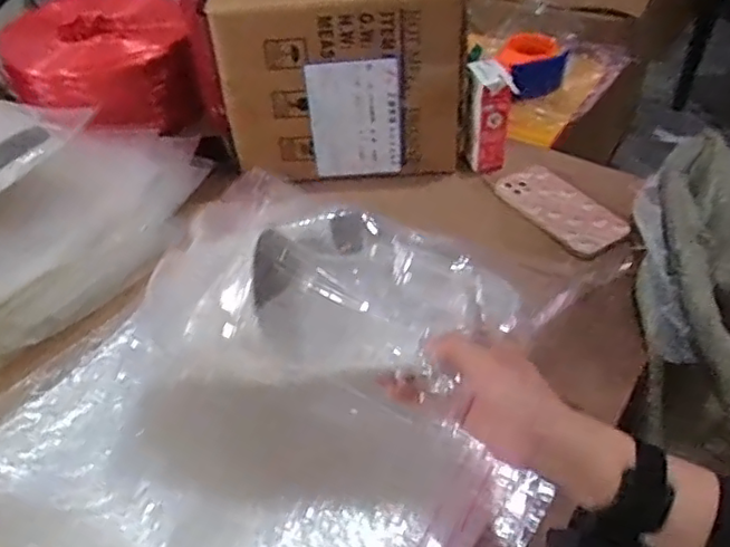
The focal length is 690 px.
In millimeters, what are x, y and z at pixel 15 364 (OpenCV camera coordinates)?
(-352, 91, 690)

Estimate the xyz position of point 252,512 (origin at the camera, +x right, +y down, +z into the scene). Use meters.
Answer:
(-0.089, 0.190, 0.546)

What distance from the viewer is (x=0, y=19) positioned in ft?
4.231

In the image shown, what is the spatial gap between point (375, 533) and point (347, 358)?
0.143m

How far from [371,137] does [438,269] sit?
0.374m

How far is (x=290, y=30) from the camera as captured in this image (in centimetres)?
73.3

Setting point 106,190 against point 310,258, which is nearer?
point 310,258

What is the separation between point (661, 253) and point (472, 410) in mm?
359

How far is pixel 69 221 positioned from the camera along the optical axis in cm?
79.3

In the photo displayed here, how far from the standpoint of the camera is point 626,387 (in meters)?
0.666

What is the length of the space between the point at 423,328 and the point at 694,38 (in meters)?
1.887

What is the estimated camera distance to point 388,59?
0.762 meters

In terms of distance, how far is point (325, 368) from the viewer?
19.60 inches

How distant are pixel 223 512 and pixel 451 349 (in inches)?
9.19

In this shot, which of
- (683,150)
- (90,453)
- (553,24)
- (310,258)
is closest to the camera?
(310,258)

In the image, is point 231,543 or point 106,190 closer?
point 231,543

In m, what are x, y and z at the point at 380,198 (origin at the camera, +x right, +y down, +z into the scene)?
(0.018, -0.092, 0.835)

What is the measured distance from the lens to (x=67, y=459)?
0.572 m

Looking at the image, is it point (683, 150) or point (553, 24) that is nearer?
point (683, 150)

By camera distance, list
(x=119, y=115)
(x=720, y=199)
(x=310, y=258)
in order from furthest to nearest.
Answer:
(x=119, y=115)
(x=720, y=199)
(x=310, y=258)

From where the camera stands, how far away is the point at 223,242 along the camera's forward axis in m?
0.522

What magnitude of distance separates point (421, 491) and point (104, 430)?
0.908ft

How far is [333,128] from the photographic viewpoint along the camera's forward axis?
0.815 meters
